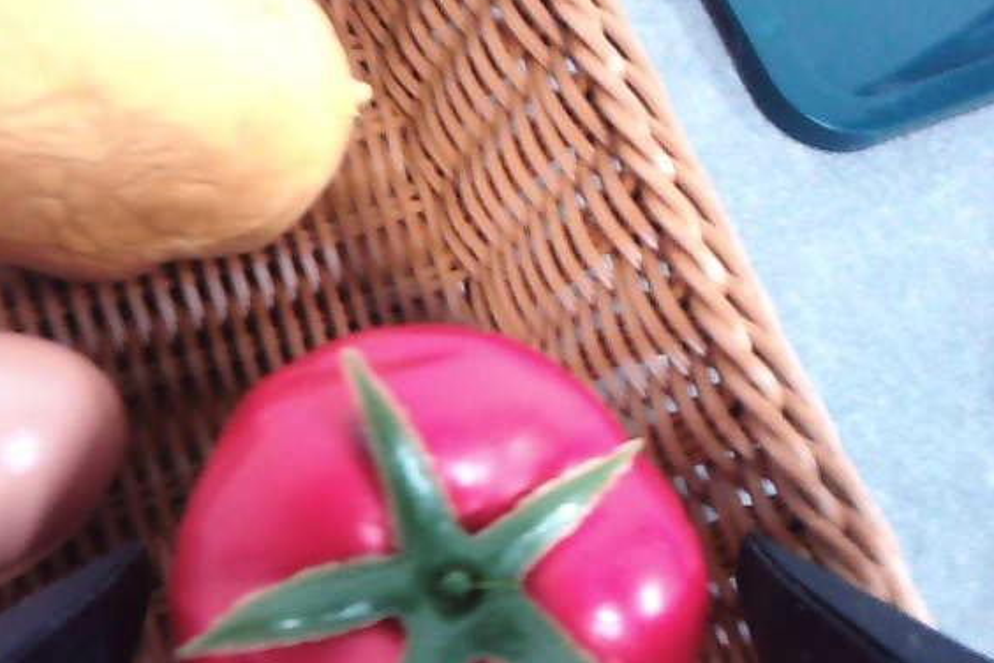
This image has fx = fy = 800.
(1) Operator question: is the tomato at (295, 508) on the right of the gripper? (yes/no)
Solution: No
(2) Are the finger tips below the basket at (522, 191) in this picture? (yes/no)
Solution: Yes
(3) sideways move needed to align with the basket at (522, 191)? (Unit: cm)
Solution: Right 1.5 centimeters
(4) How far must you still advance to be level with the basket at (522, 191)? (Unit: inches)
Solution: 2.5 inches
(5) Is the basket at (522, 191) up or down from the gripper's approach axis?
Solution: Up
